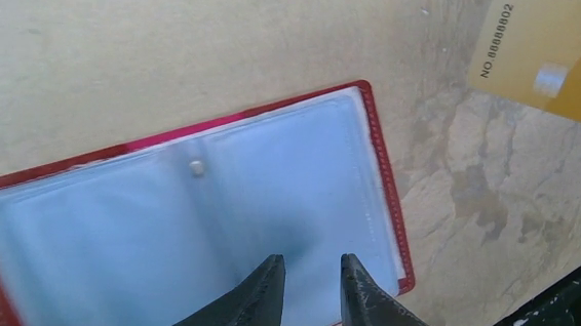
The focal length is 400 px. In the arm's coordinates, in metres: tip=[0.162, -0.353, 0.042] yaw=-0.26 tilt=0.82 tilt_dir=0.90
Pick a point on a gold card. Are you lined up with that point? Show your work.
Gold card: at (554, 49)
Going straight down, the gripper lands at: (291, 249)
Offset right in the image ≈ 0.063 m
Offset up in the image ≈ 0.073 m
Image right, in the arm's axes = (cos(yaw), sin(yaw)) = (cos(-0.26), sin(-0.26)) = (0.966, -0.257)
Image up, in the arm's axes = (-sin(yaw), cos(yaw)) = (0.257, 0.966)
Move = offset right × image right + offset up × image up = 0.063 × (0.966, -0.257) + 0.073 × (0.257, 0.966) = (0.080, 0.054) m
New position = tip + move = (0.162, -0.353) + (0.080, 0.054) = (0.242, -0.299) m
Distance to move = √(0.080² + 0.054²) = 0.097 m
Lined up (within 0.02 m)? 0.097 ≥ 0.02, so no
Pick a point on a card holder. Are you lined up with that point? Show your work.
Card holder: at (205, 223)
Going straight down, the gripper lands at: (291, 249)
Offset right in the image ≈ -0.035 m
Offset up in the image ≈ 0.014 m
Image right, in the arm's axes = (cos(yaw), sin(yaw)) = (cos(-0.26), sin(-0.26)) = (0.966, -0.257)
Image up, in the arm's axes = (-sin(yaw), cos(yaw)) = (0.257, 0.966)
Move = offset right × image right + offset up × image up = -0.035 × (0.966, -0.257) + 0.014 × (0.257, 0.966) = (-0.030, 0.023) m
New position = tip + move = (0.162, -0.353) + (-0.030, 0.023) = (0.132, -0.330) m
Distance to move = √((-0.030)² + 0.023²) = 0.038 m
Lined up (within 0.02 m)? 0.038 ≥ 0.02, so no
